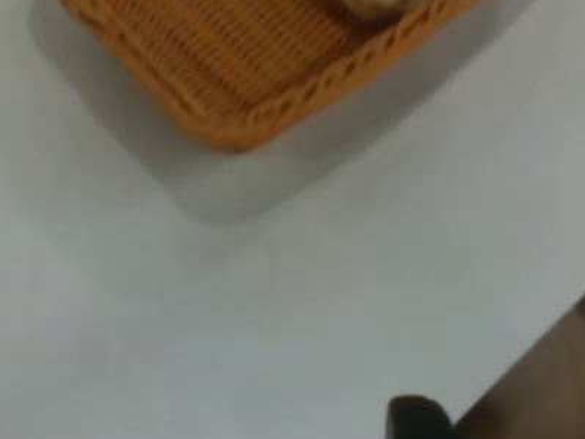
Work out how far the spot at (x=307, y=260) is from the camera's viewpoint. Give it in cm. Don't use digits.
Forty-nine centimetres
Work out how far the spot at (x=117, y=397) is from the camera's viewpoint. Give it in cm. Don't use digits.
Forty-five centimetres
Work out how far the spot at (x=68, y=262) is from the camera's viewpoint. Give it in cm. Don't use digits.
Forty-eight centimetres
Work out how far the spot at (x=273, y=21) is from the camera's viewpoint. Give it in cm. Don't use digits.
Fifty-four centimetres
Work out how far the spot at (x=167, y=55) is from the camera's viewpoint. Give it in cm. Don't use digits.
Fifty-three centimetres
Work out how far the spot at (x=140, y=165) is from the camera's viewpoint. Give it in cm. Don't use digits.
Fifty-one centimetres
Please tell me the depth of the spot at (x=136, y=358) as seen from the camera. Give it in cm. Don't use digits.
Forty-six centimetres
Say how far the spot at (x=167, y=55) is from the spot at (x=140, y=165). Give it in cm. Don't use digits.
Seven centimetres
